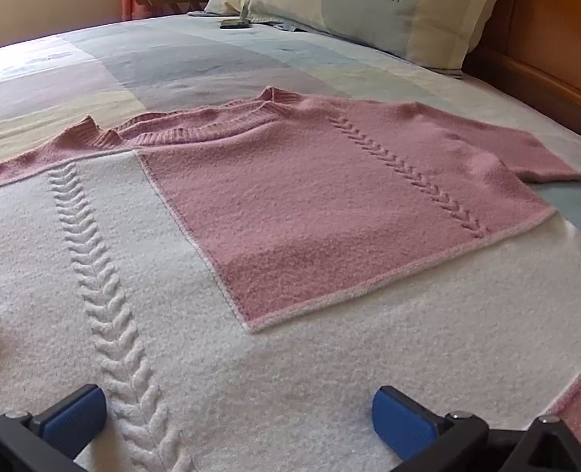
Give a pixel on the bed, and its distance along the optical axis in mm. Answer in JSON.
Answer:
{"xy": [135, 59], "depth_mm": 585}

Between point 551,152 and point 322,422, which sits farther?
point 551,152

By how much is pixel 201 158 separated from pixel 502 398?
0.247 meters

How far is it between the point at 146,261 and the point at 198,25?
1.039m

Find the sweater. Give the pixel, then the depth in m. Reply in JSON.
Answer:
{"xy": [245, 252], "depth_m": 0.209}

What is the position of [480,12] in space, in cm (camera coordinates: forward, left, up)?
(66.5, -38.6, 45.3)

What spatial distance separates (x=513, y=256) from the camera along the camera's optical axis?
0.245 metres

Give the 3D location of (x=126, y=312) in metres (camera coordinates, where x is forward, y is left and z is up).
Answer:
(0.171, 0.073, -0.033)

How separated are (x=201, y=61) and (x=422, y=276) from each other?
0.500 meters

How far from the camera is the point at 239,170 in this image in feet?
0.943

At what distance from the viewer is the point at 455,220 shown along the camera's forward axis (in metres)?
0.267

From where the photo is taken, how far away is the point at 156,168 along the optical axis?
0.281 meters

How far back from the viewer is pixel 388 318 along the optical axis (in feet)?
0.610

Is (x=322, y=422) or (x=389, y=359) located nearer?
(x=322, y=422)

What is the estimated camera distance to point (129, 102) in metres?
0.402

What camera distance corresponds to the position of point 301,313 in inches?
7.15

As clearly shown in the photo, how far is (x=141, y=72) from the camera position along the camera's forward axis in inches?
20.01

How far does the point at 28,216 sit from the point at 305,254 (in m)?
0.175

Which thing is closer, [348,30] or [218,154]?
[218,154]
